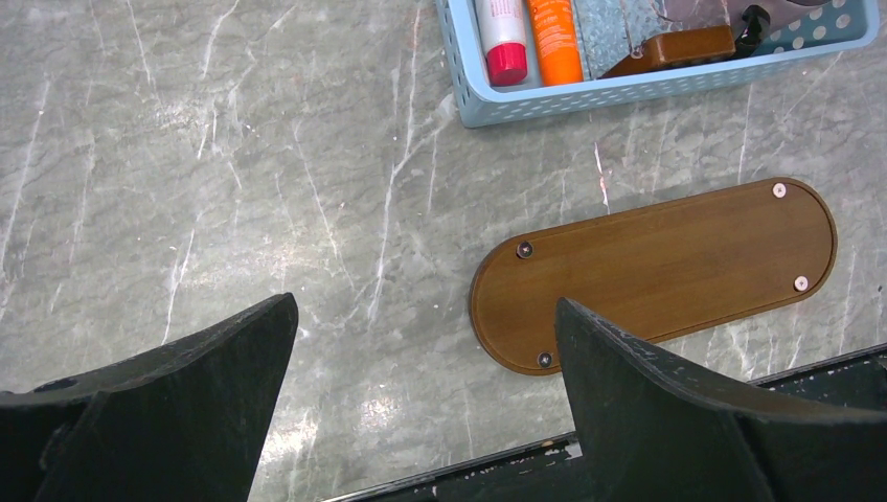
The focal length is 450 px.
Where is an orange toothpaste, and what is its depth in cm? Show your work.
Location: (552, 65)
Edges: (535, 44), (575, 37)
Size in pixels = √((575 - 535)² + (44 - 37)²) = 41 px
True size ≈ 2.8 cm
Depth = focal length · true size / size in pixels = 450 · 2.8 / 41 = 30.7 cm
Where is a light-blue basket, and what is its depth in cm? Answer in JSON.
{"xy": [839, 28], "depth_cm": 32.7}
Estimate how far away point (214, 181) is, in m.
0.31
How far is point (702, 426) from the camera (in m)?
0.07
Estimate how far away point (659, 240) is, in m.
0.34
